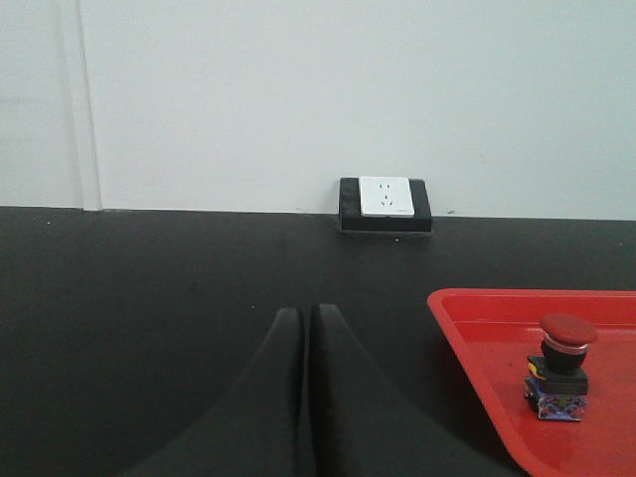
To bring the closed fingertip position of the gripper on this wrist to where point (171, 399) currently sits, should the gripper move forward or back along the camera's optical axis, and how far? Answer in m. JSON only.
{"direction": "forward", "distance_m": 0.277}

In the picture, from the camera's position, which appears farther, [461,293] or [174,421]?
[461,293]

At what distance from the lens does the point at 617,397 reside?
0.409 m

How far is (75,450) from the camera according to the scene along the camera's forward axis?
1.132ft

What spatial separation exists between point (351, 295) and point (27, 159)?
24.75 inches

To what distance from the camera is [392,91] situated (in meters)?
0.818

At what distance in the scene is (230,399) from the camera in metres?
0.078

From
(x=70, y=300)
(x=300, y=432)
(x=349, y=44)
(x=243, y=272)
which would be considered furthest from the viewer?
(x=349, y=44)

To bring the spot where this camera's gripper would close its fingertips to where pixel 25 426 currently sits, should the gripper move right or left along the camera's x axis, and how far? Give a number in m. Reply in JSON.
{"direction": "left", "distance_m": 0.210}

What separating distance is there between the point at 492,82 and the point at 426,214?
0.800 ft

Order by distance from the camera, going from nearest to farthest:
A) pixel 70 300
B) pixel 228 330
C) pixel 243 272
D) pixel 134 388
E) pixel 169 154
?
pixel 134 388 → pixel 228 330 → pixel 70 300 → pixel 243 272 → pixel 169 154

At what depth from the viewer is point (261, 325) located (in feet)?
1.670

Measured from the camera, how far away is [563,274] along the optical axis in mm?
656

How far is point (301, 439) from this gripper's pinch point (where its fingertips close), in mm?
272

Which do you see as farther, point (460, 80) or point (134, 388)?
point (460, 80)

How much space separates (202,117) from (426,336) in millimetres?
533

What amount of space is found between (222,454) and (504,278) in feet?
2.088

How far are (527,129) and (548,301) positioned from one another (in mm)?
418

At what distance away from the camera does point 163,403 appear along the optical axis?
15.47 inches

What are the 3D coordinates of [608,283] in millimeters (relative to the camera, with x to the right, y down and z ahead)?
(384, 86, 635)

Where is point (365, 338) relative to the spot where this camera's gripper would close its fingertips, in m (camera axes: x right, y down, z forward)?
(0.056, 0.091, 0.368)

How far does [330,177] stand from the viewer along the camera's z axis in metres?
0.864

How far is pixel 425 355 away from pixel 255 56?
1.813ft

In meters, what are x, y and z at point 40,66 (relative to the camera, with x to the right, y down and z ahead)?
(-0.435, -0.245, 0.800)

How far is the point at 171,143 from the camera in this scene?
0.843 m

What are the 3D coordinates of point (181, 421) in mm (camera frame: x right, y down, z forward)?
(-96, 155, 374)

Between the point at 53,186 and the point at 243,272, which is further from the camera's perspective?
the point at 53,186
